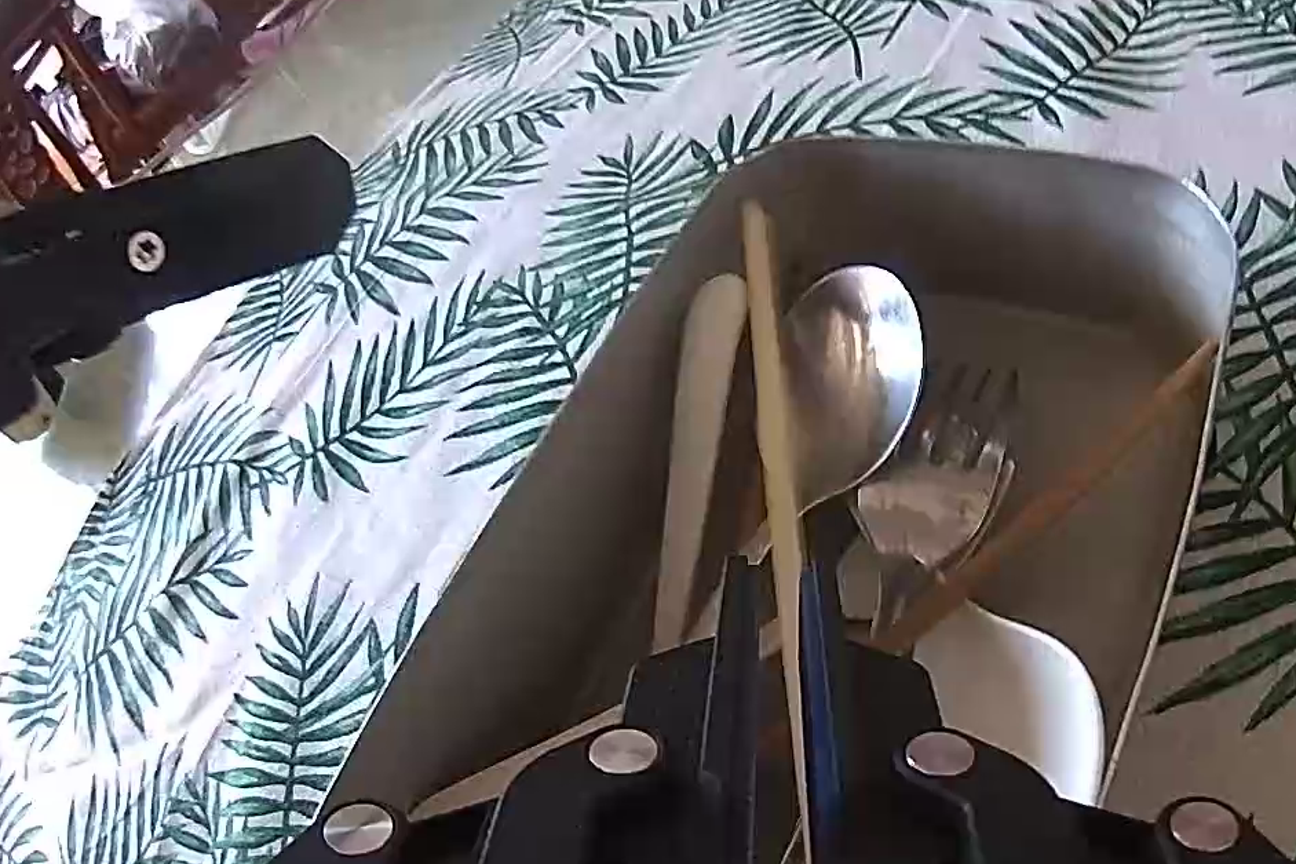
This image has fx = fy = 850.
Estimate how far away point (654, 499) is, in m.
0.19
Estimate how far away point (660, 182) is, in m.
0.31
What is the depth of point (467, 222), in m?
0.34
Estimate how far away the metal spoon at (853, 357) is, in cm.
17.9
